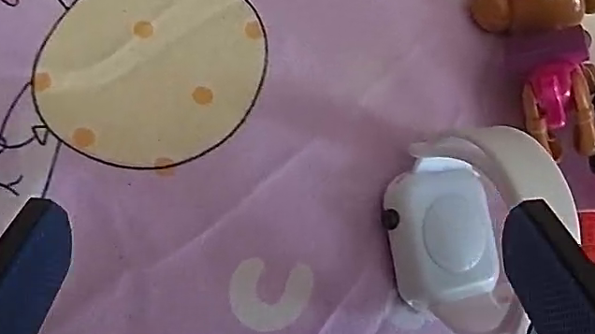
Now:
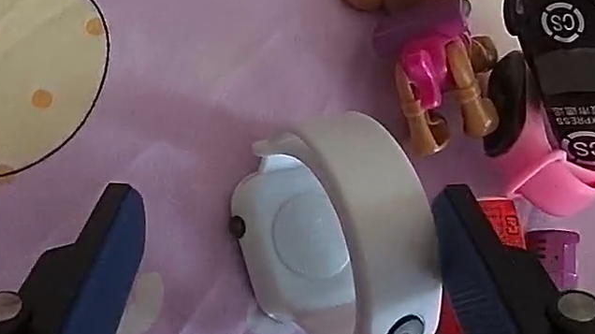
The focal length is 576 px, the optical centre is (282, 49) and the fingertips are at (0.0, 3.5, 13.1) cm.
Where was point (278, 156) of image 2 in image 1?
[433, 158]
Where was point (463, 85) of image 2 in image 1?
[582, 108]
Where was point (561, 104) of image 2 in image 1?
out of view
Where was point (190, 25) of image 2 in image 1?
[341, 35]
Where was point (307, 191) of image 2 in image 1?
[453, 192]
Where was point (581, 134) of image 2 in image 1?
out of view
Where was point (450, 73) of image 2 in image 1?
[573, 97]
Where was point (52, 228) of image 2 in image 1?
[212, 222]
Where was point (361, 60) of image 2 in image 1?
[487, 77]
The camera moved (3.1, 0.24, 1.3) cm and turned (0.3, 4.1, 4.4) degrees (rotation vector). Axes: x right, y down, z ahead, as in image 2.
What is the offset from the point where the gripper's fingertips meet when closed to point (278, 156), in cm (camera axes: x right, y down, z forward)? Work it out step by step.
Same point in image 1: (433, 158)
Lens distortion: small
Without the rotation = (433, 158) rotated by (-0.3, -4.1, -4.4) degrees = (398, 149)
Disparity in x = 398 - 278 = 120 px
Pixels from centre = 398 - 282 = 116 px
Depth = (focal length · move right - pixels from centre · move ahead) / disparity = (576 · 3.1 - 116 · 1.3) / 120 = (1785.6 - 150.8) / 120 = 1634.8 / 120 = 13.6 cm
Right of the camera = (x - centre x) · depth / focal length = (278 - 282) · 13.6 / 576 = -0.1 cm
Down from the camera = (y - centre y) · depth / focal length = (156 - 49) · 13.6 / 576 = 2.5 cm
From the fingertips = (right, down, depth) - fingertips = (-0.1, 2.5, 13.6) - (0.0, 3.5, 13.1) = (-0.1, -1.0, 0.5) cm
Would closing now pinch that exact spot? maybe
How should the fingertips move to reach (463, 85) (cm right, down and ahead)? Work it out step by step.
Same point in image 1: (582, 108)
Lens distortion: too large to triangulate
Depth ≈ 14.6 cm
Right of the camera ≈ 4.8 cm
Down from the camera ≈ 0.9 cm
From the fingertips = (right, down, depth) - fingertips = (4.8, 0.9, 14.6) - (0.0, 3.5, 13.1) = (4.8, -2.6, 1.5) cm
Would closing now pinch that exact spot? no
